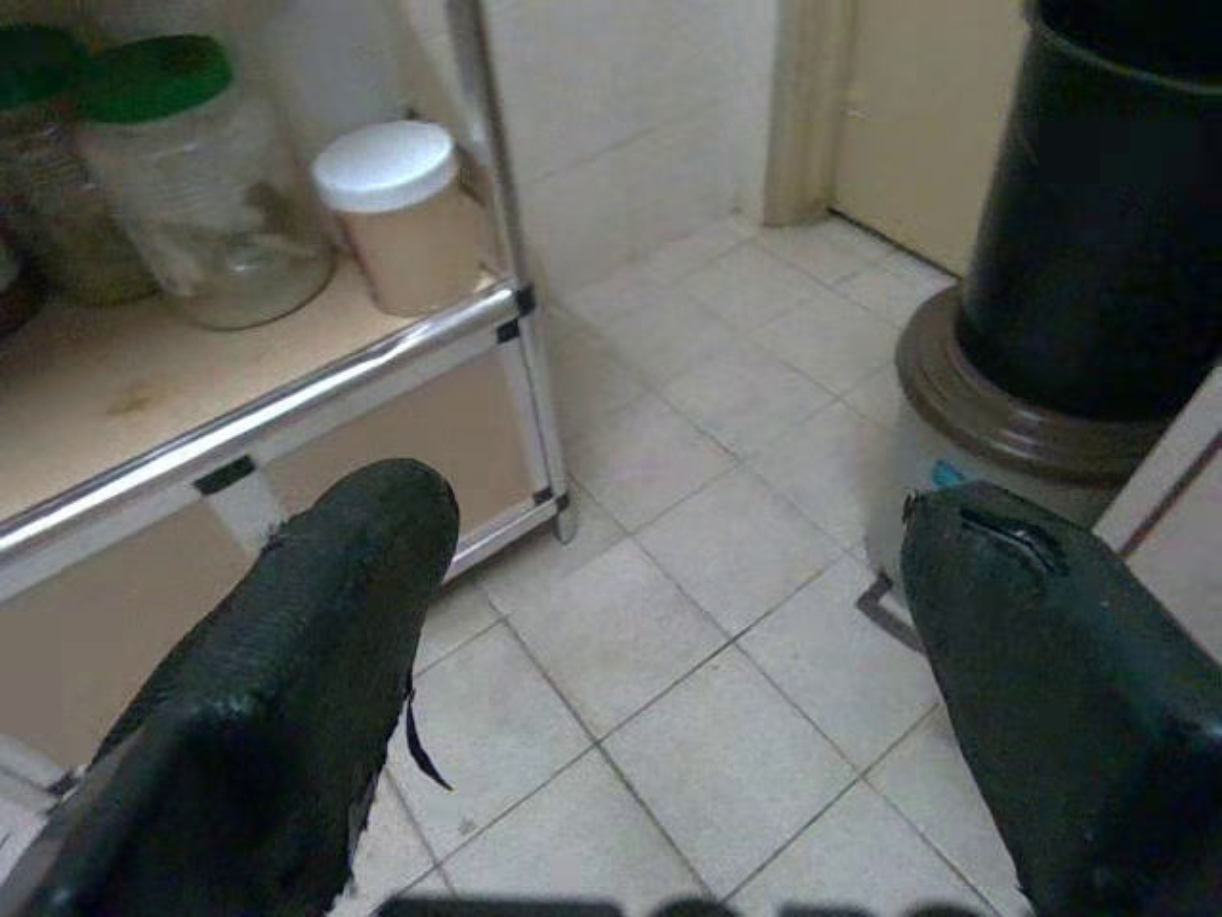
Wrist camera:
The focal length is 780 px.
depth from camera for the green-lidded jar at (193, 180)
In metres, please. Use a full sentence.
The green-lidded jar at (193, 180) sits 0.592 m from the camera.

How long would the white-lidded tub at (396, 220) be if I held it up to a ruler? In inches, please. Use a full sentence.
The physical length of the white-lidded tub at (396, 220) comes to roughly 6.1 in.

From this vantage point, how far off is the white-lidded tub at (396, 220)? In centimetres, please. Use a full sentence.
From the viewpoint of this photo, the white-lidded tub at (396, 220) is 60.8 cm away.

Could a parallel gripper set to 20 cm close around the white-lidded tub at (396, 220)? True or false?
true

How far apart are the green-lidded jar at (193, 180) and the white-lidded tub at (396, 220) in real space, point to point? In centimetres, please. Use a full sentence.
The actual distance between the green-lidded jar at (193, 180) and the white-lidded tub at (396, 220) is close to 15.4 cm.

